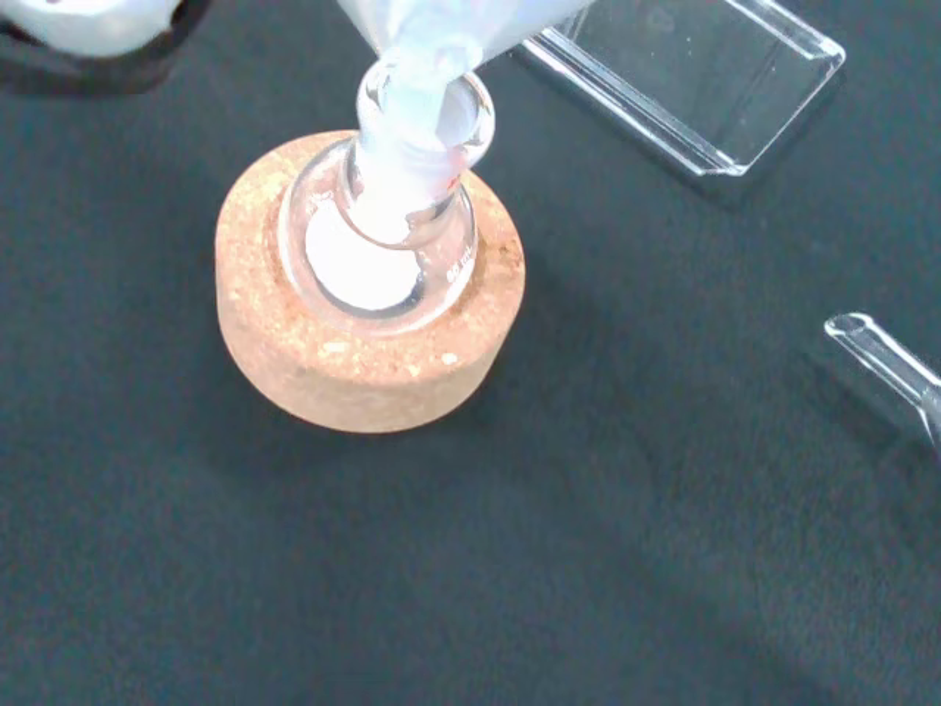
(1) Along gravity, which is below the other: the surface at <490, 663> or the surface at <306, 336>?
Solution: the surface at <490, 663>
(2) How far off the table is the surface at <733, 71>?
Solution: 0.0 centimetres
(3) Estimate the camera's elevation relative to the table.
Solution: 21.5 centimetres
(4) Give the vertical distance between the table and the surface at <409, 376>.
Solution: 2.8 centimetres
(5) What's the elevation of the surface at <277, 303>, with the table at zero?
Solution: 2.9 centimetres
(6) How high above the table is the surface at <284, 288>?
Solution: 2.9 centimetres
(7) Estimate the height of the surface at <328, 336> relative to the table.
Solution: 2.8 centimetres
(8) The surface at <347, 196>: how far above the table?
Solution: 5.0 centimetres
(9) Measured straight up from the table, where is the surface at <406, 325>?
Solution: 2.8 centimetres
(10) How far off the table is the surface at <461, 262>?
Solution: 3.4 centimetres
